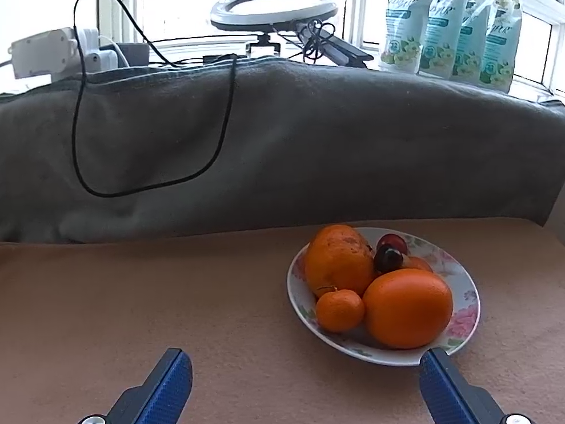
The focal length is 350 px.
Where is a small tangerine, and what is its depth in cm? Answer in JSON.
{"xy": [340, 311], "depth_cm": 25.7}
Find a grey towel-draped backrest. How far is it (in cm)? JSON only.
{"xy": [267, 147], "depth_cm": 32.6}
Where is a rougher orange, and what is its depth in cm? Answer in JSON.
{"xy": [339, 258], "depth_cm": 28.3}
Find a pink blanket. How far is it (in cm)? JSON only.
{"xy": [197, 336], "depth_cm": 28.7}
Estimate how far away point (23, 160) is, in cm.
28.7
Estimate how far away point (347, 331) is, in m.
0.28
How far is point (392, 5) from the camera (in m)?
0.45
